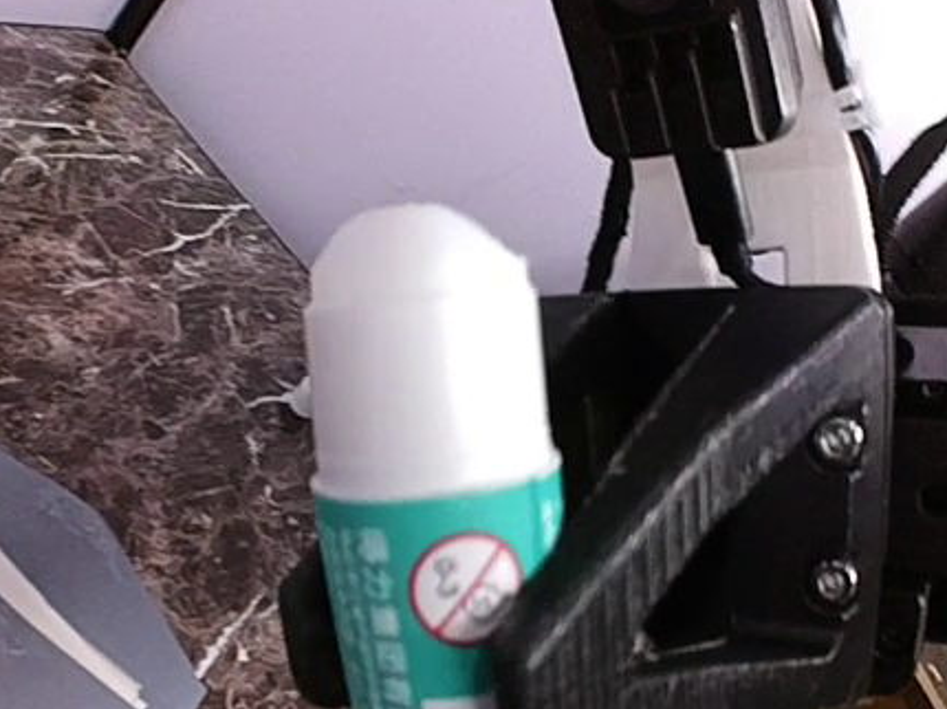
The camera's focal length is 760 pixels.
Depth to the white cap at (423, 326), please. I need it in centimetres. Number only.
5.9
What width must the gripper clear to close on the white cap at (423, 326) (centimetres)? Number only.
2.1
